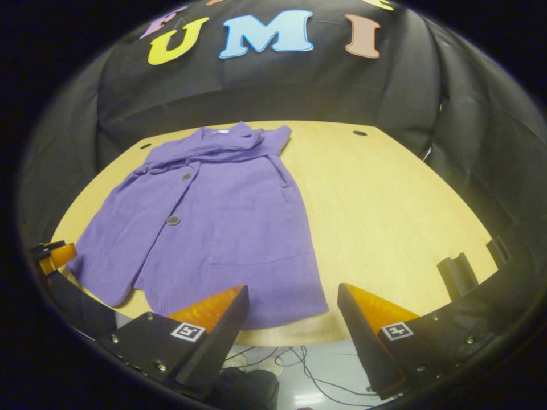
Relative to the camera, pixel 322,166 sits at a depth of 35.8 cm.
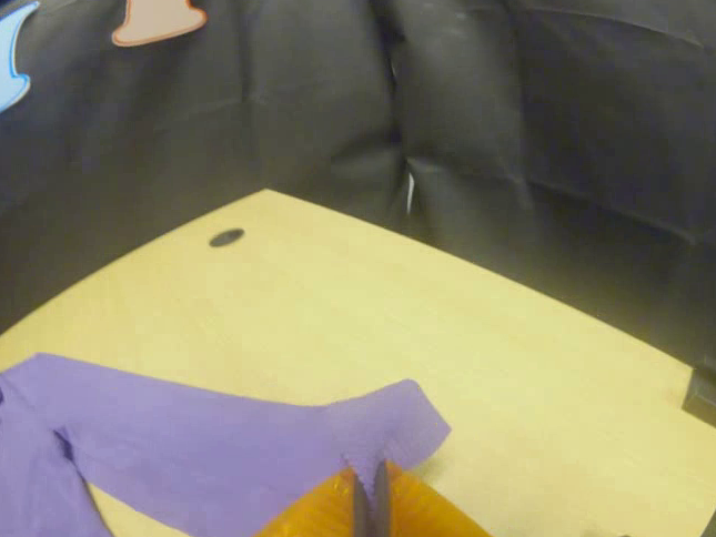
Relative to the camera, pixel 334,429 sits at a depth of 18.9 cm.
